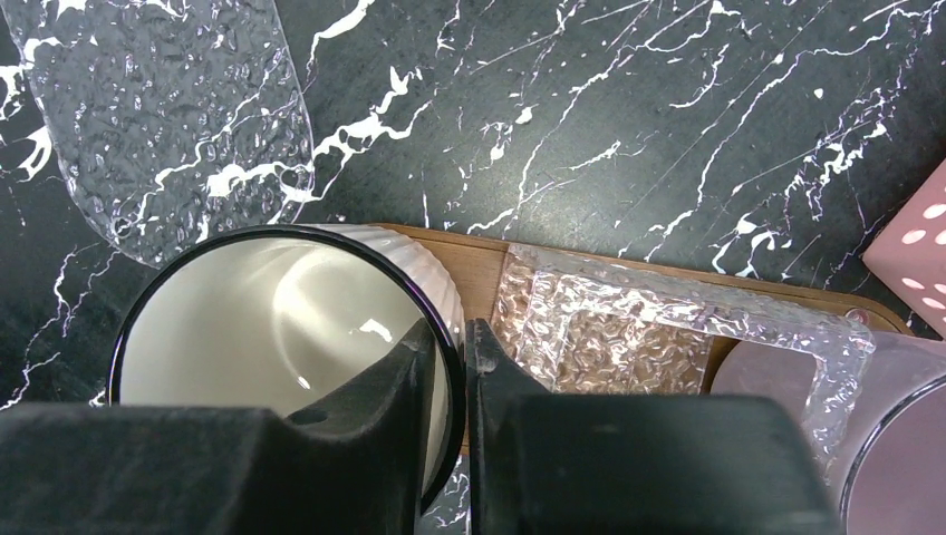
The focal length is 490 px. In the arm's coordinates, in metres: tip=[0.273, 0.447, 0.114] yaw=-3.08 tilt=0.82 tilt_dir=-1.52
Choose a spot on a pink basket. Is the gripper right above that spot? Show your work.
Pink basket: pixel (905, 256)
Going straight down, the gripper lands at: (448, 329)
Error right in the image ≈ 0.205 m
Error up in the image ≈ 0.018 m
Image right, in the arm's axes = (cos(yaw), sin(yaw)) = (cos(-3.08), sin(-3.08)) = (-0.998, -0.062)
Image up, in the arm's axes = (-sin(yaw), cos(yaw)) = (0.062, -0.998)
Move = error right * image right + error up * image up = 0.205 * (-0.998, -0.062) + 0.018 * (0.062, -0.998) = (-0.203, -0.031) m
Goal = tip + move = (0.273, 0.447) + (-0.203, -0.031) = (0.070, 0.416) m
Distance to move = sqrt((-0.203)^2 + (-0.031)^2) = 0.205 m
Lined up (within 0.02 m)? 0.205 >= 0.02, so no
